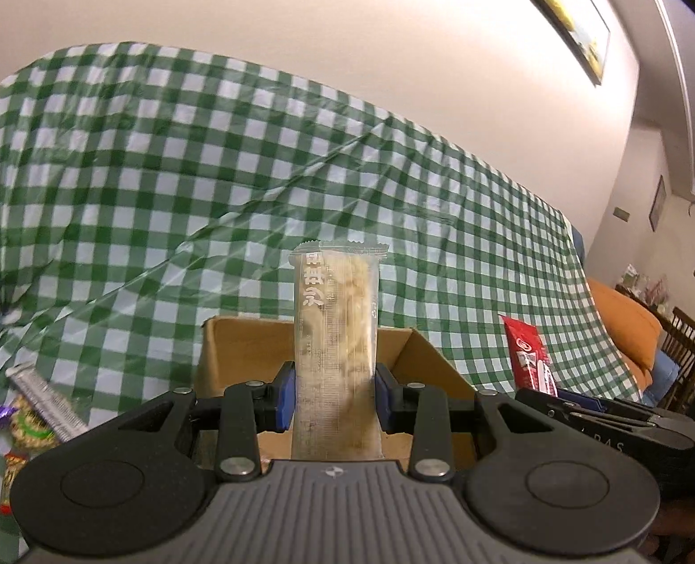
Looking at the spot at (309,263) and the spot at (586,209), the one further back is the spot at (586,209).
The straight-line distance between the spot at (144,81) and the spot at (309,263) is 48.5cm.
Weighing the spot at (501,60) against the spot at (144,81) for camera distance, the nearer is the spot at (144,81).
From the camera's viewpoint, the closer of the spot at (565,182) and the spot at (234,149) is the spot at (234,149).
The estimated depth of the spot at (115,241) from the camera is 41.0cm.
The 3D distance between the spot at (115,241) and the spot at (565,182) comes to 164.3cm.
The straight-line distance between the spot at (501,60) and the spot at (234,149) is 91.8cm.
